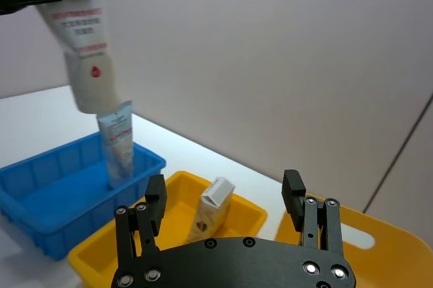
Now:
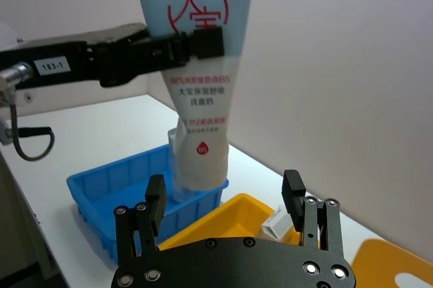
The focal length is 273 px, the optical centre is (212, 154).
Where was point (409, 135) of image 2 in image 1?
[322, 102]
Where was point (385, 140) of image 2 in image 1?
[303, 109]
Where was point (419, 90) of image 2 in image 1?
[326, 61]
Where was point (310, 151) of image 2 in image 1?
[241, 126]
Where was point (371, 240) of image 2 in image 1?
hidden
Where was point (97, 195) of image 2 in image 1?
[21, 192]
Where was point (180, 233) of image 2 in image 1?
hidden
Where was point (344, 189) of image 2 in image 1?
[275, 157]
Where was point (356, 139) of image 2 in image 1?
[280, 110]
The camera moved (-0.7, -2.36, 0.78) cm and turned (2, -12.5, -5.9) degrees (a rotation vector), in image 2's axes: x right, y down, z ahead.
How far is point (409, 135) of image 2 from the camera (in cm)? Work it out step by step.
In image 1: (322, 102)
Lens distortion: small
With the camera's turn undone = (322, 102) rotated by (-2, 12.5, 5.9) degrees = (403, 122)
Parallax in y = 122 − 135 = -13 px
Pixels from centre = 122 − 154 = -32 px
Depth = (focal length × move down − pixels from centre × move ahead) / parallax = (273 × (-2.36) − (-32) × 0.78) / (-13) = (-644.28 − (-24.96)) / (-13) = -619.32 / (-13) = 47.6 cm
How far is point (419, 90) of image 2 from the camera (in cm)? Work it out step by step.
In image 1: (326, 61)
Lens distortion: small
With the camera's turn undone = (326, 61) rotated by (-2, 12.5, 5.9) degrees = (413, 77)
Parallax in y = 77 − 90 = -13 px
Pixels from centre = 77 − 154 = -77 px
Depth = (focal length × move down − pixels from centre × move ahead) / parallax = (273 × (-2.36) − (-77) × 0.78) / (-13) = (-644.28 − (-60.06)) / (-13) = -584.22 / (-13) = 44.9 cm
